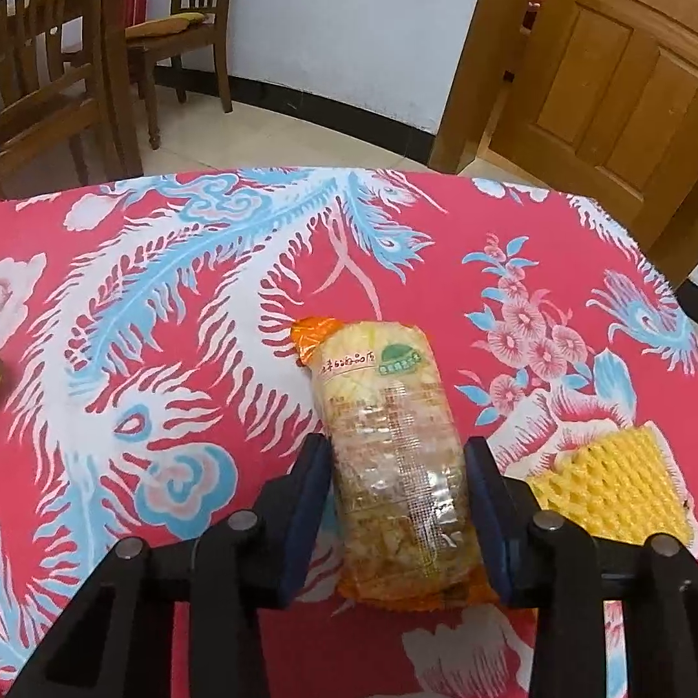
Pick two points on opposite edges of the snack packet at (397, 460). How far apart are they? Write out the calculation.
Actual span: about 3.8 cm
Endpoints: (335, 472), (462, 449)
Span in pixels = sqrt((462 - 335)^2 + (472 - 449)^2) = 129 px
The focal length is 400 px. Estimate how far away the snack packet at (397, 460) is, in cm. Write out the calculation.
Distance = focal length * actual span / span in pixels = 400 * 3.8 / 129 = 11.8 cm
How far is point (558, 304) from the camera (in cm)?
19.8
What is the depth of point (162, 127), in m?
1.24
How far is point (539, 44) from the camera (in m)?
1.08
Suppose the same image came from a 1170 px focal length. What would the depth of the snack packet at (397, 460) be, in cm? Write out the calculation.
Distance = focal length * actual span / span in pixels = 1170 * 3.8 / 129 = 34.5 cm
